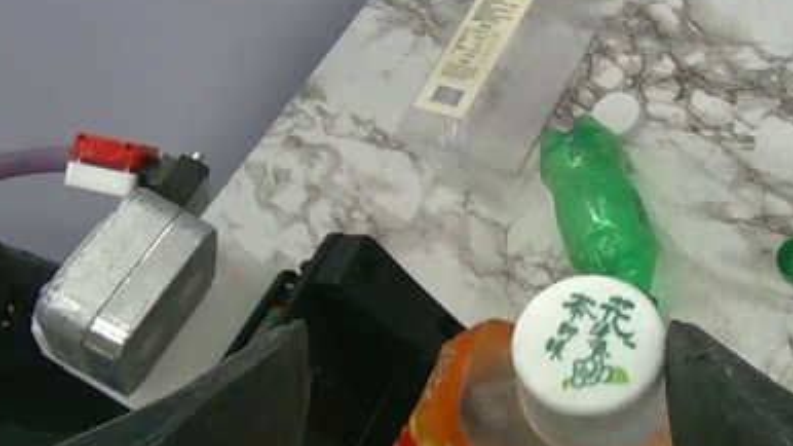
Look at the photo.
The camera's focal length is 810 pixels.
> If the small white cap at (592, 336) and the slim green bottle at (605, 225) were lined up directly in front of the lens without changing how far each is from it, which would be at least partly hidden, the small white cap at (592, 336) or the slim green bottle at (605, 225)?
the slim green bottle
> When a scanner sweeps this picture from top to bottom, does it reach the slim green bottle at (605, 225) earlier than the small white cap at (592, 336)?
yes
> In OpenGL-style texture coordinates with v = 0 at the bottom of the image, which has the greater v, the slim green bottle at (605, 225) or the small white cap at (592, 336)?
the slim green bottle
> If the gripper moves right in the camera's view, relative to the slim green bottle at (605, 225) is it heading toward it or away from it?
toward it
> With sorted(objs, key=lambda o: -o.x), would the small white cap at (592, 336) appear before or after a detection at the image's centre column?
before
